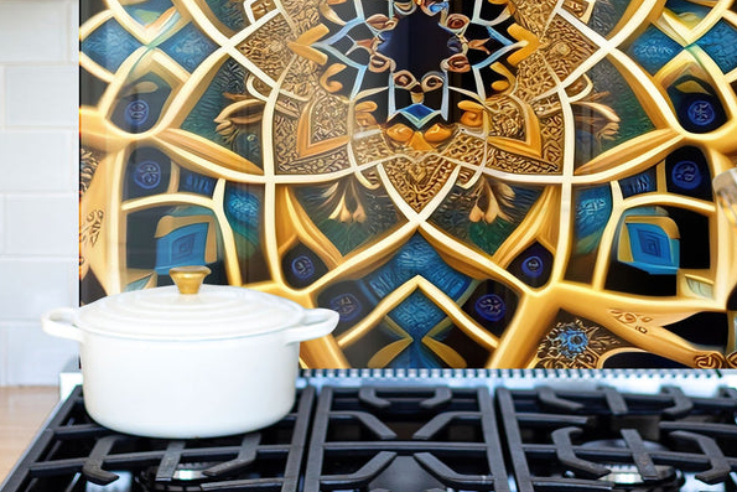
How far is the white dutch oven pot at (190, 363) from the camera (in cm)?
177.4
